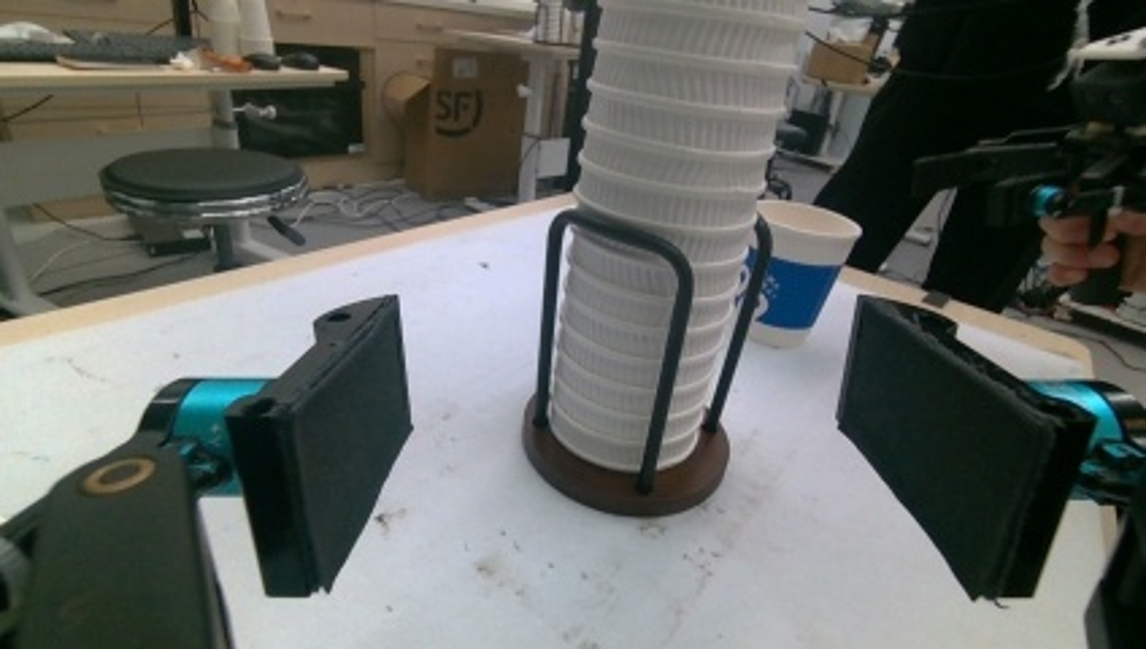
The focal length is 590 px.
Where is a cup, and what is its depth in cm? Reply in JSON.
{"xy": [814, 233], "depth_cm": 38.6}
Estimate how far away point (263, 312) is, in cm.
38.9
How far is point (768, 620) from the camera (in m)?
0.226
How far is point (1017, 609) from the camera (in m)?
0.245
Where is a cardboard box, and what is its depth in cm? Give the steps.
Pixel: (460, 109)
Opposite edges: (455, 50), (455, 196)
Size in pixels = 196 - 50 = 146 px
True size ≈ 61.6 cm
Depth = focal length × true size / size in pixels = 590 × 61.6 / 146 = 248.9 cm
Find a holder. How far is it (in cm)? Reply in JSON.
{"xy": [604, 488], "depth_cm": 26.7}
